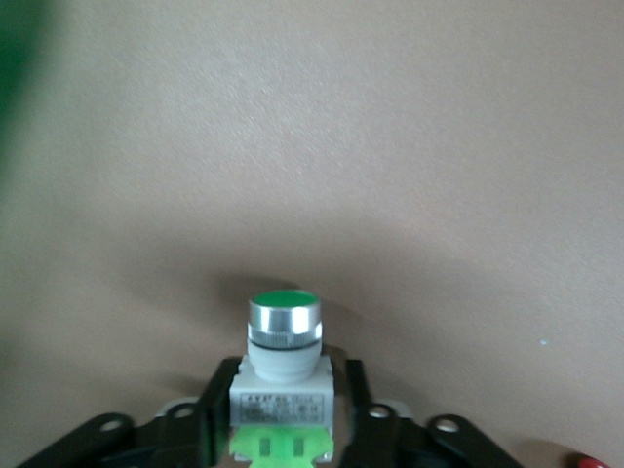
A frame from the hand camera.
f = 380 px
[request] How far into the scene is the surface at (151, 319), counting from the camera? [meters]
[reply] 0.156 meters.
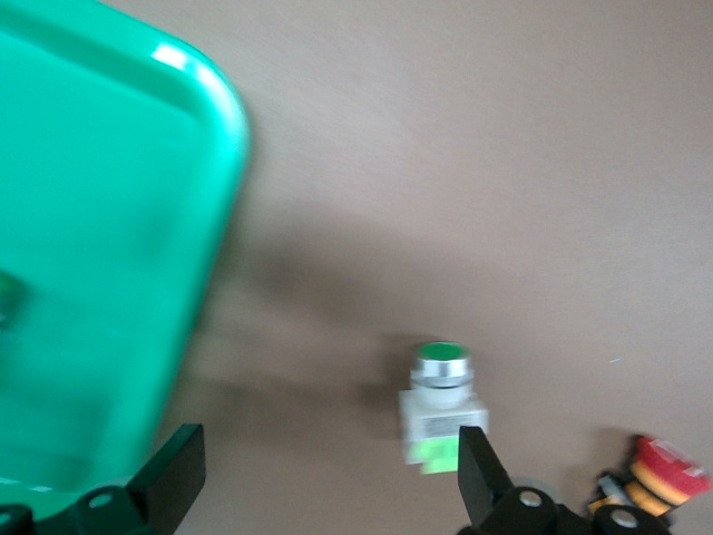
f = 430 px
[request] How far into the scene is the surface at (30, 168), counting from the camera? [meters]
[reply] 0.202 meters.
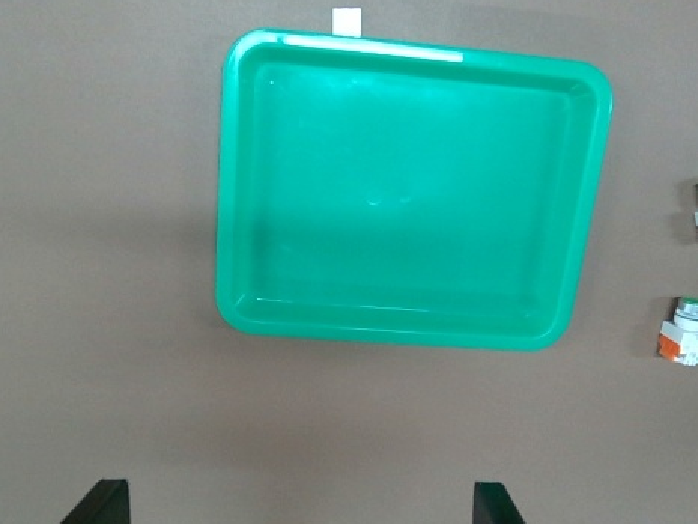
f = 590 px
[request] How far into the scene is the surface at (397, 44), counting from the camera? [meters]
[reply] 0.483 meters.
